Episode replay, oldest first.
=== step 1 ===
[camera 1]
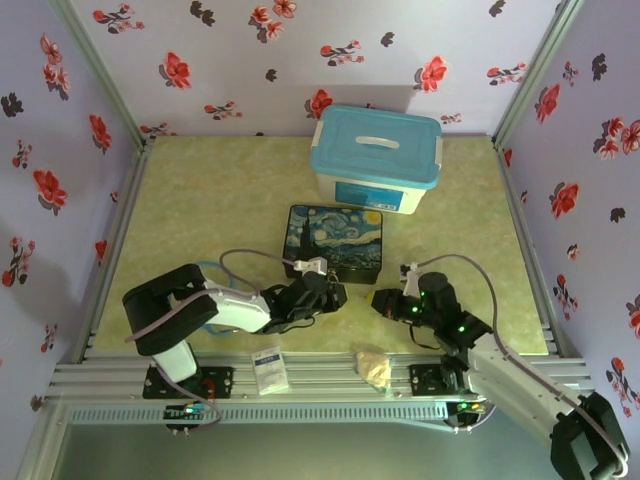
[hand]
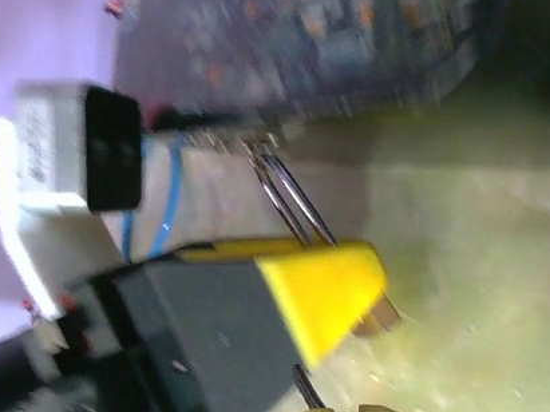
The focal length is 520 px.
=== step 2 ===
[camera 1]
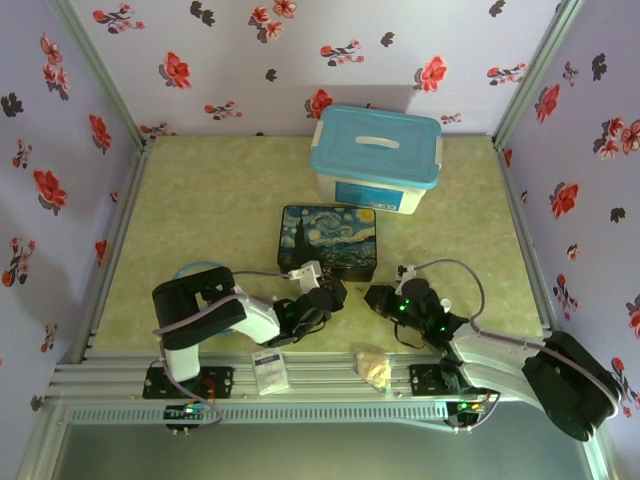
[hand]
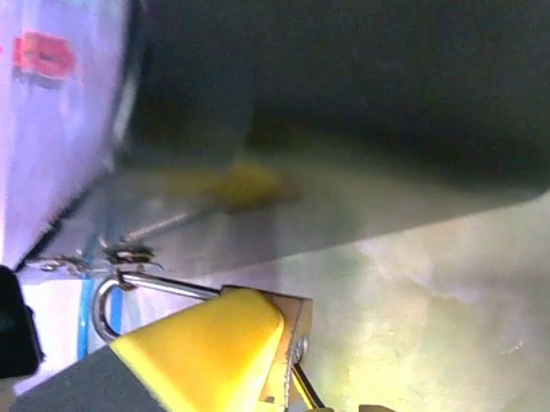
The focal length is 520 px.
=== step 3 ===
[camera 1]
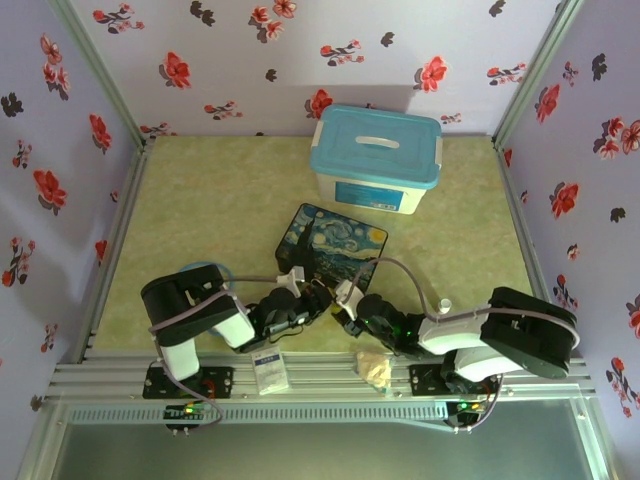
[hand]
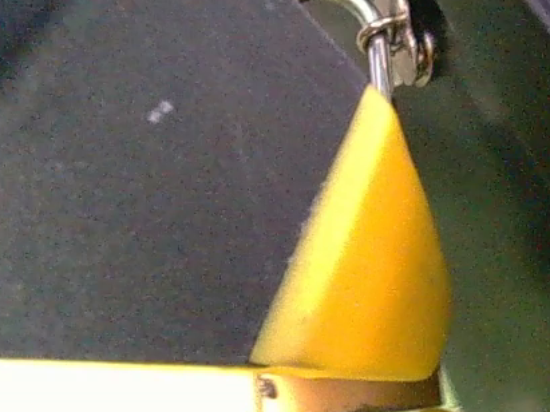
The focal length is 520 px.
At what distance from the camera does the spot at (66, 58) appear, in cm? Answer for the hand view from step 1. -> about 77.6 centimetres
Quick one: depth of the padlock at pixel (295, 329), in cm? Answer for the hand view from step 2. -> about 13.8 centimetres
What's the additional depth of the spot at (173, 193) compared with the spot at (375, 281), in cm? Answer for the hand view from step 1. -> about 26.9 centimetres
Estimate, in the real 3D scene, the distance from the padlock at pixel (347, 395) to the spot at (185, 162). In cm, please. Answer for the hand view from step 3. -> about 4.2 centimetres
